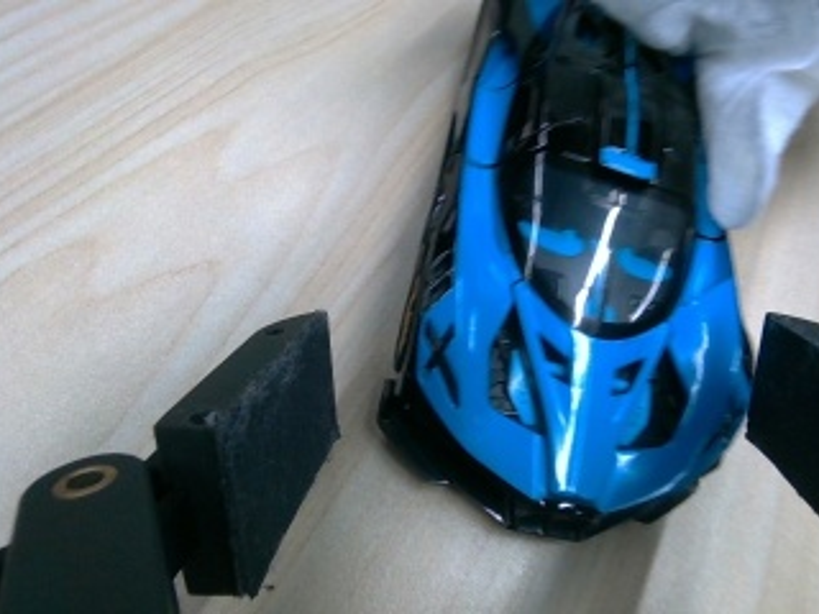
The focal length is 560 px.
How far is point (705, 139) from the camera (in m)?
0.125
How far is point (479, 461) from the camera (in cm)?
9.3
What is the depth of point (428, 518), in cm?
10.2
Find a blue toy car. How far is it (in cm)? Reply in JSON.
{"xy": [564, 402], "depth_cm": 9.7}
